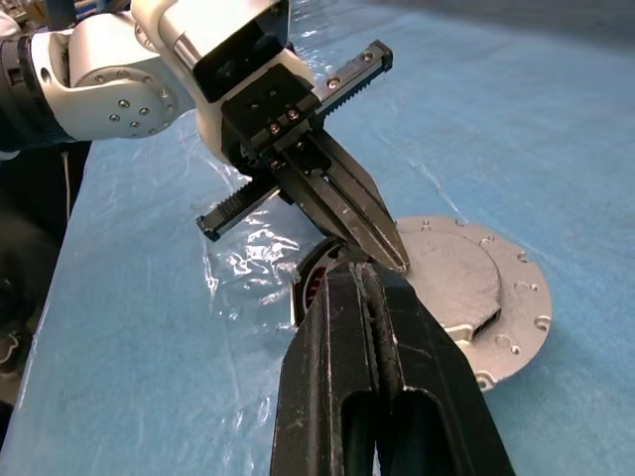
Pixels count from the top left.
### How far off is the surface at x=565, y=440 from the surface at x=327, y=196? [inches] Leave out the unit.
5

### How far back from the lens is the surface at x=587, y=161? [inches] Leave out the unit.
10

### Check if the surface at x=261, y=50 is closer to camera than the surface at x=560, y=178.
yes

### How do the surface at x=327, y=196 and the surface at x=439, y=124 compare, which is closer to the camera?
surface at x=327, y=196

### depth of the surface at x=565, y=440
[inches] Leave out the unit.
6

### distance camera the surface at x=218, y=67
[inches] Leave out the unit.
6

